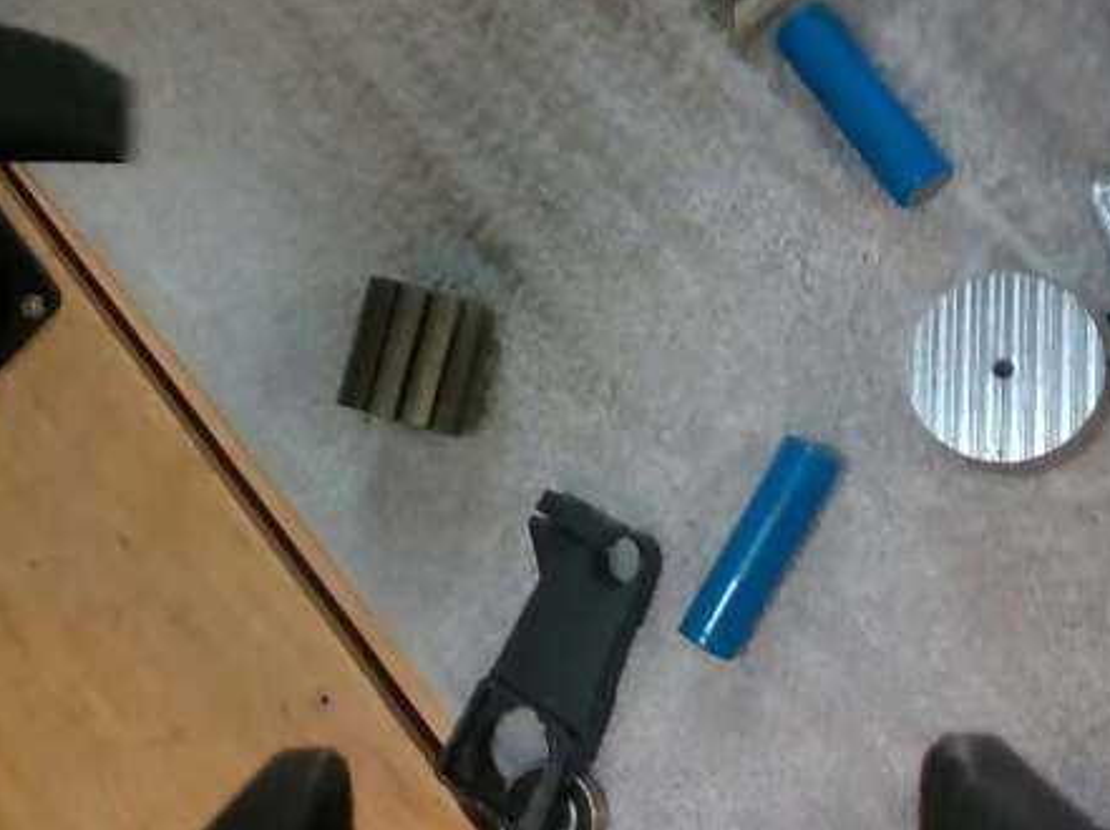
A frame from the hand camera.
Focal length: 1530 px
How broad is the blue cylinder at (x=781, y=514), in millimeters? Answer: 18 millimeters
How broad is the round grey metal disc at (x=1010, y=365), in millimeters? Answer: 47 millimeters
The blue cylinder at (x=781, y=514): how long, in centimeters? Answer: 6.5 centimeters
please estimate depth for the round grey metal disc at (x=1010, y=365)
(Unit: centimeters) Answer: 39.6 centimeters
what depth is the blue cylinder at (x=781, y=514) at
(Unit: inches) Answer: 16.8 inches
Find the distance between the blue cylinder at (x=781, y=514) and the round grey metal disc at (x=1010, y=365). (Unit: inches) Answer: 2.9 inches
